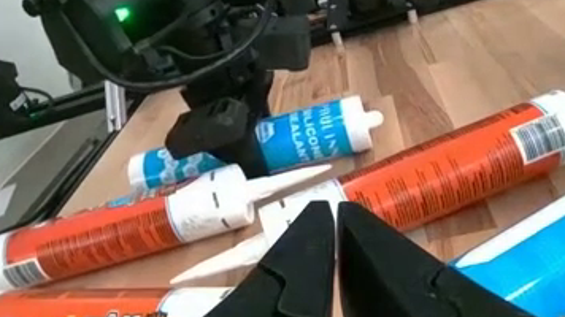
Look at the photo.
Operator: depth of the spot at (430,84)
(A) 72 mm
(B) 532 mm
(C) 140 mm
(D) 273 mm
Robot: B
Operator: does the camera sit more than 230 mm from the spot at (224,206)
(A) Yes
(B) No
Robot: A
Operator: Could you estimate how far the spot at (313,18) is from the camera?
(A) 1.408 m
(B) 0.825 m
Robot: B
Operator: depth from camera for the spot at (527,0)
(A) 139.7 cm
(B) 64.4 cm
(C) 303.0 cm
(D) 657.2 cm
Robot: B
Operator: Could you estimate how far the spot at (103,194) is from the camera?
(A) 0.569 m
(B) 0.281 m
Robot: A
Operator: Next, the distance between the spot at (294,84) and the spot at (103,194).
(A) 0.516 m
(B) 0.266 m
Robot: B
